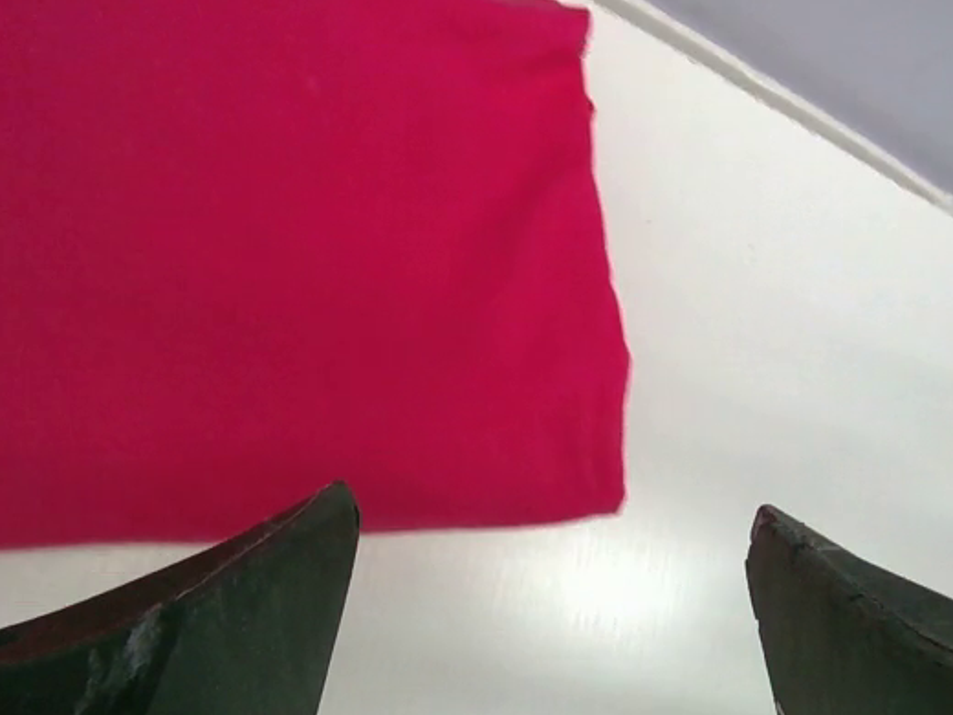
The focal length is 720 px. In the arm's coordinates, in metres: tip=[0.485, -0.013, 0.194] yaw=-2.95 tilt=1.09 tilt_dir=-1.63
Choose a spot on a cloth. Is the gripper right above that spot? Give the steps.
Cloth: at (294, 242)
Where the gripper would land: (378, 538)
Offset right in the image ≈ -0.043 m
Offset up in the image ≈ 0.102 m
Image right, in the arm's axes = (cos(yaw), sin(yaw)) = (cos(-2.95), sin(-2.95)) = (-0.982, -0.190)
Image up, in the arm's axes = (-sin(yaw), cos(yaw)) = (0.190, -0.982)
Move = offset right × image right + offset up × image up = -0.043 × (-0.982, -0.190) + 0.102 × (0.190, -0.982) = (0.062, -0.092) m
New position = tip + move = (0.485, -0.013) + (0.062, -0.092) = (0.547, -0.105) m
Length of the move = √(0.062² + (-0.092)²) = 0.111 m
Lined up (within 0.02 m)? 0.111 ≥ 0.02, so no
